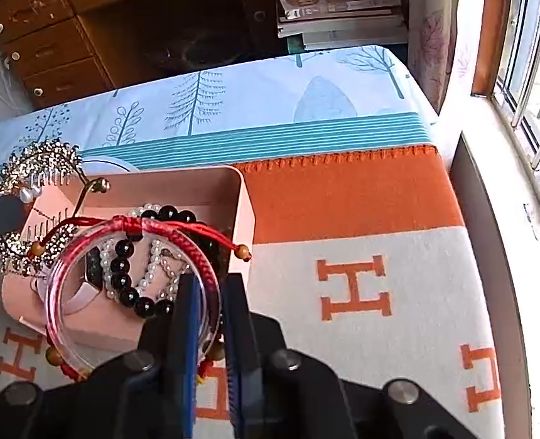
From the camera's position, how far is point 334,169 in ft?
1.01

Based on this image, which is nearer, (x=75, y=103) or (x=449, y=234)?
(x=449, y=234)

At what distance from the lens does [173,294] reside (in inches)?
10.34

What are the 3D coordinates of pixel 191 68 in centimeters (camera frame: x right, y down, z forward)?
(-24.9, -49.8, 117.6)

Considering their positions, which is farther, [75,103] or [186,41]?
[186,41]

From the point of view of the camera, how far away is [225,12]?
1231mm

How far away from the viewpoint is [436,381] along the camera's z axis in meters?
0.21

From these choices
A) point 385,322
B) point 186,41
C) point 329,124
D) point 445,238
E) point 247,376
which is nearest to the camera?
point 247,376

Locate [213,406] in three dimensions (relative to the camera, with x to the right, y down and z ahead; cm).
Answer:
(-3.2, 11.9, 22.2)

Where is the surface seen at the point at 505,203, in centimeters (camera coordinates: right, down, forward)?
(46.6, -1.9, 65.4)

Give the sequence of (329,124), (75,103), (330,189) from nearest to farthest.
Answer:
(330,189) < (329,124) < (75,103)

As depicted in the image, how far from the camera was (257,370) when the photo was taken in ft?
0.26

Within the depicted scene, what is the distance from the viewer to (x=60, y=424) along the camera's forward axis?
6.0 centimetres

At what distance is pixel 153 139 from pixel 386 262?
0.829 ft

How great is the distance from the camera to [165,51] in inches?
49.61

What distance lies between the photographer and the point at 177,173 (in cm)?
27.4

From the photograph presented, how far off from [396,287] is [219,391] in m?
0.13

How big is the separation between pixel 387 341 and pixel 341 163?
0.486ft

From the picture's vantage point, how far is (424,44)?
1.859 feet

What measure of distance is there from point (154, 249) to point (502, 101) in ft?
2.83

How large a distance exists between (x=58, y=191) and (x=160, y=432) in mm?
296

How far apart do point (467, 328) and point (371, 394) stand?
0.18m

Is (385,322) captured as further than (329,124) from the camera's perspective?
No
